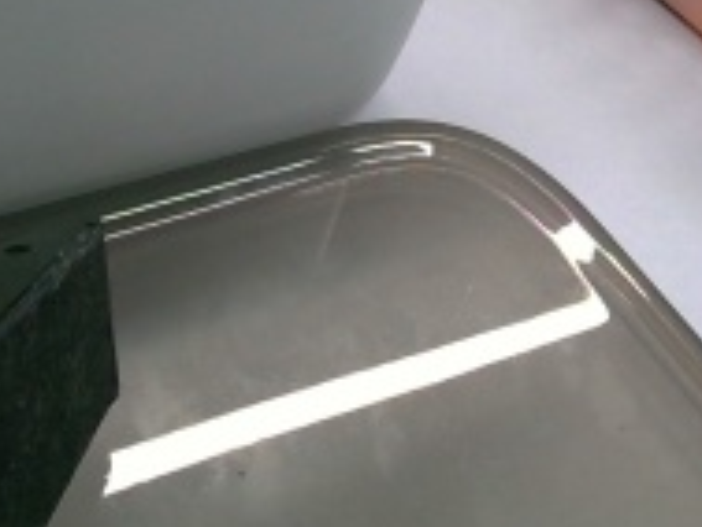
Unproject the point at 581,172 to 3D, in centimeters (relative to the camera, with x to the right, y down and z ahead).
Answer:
(5.2, -2.0, 17.9)

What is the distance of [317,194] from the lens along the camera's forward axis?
0.495ft

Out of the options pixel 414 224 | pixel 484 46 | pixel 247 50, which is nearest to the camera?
pixel 247 50

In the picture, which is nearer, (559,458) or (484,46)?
(559,458)

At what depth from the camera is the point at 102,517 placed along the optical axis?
0.360 feet

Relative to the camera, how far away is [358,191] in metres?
0.154

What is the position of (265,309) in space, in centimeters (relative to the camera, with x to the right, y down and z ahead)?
(-1.4, 0.8, 13.4)

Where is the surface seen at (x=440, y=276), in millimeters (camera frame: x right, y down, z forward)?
(16, 2, 147)

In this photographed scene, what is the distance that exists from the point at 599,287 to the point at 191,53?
8.7 cm

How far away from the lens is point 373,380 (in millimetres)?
131

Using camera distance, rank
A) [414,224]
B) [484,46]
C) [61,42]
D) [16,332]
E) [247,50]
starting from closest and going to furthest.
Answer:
[16,332], [61,42], [247,50], [414,224], [484,46]

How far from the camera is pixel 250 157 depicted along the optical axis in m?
0.151

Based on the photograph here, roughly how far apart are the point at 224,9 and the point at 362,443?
6.8 cm

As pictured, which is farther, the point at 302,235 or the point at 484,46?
the point at 484,46

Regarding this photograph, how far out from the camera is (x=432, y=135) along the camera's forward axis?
0.168 metres

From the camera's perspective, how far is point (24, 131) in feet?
0.377

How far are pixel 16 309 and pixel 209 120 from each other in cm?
7.1

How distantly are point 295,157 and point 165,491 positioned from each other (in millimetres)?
67

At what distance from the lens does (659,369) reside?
0.477ft

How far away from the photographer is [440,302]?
14.4cm

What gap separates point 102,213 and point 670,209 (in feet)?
0.397

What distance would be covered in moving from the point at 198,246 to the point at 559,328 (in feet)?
0.215

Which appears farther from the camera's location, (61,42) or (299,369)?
(299,369)
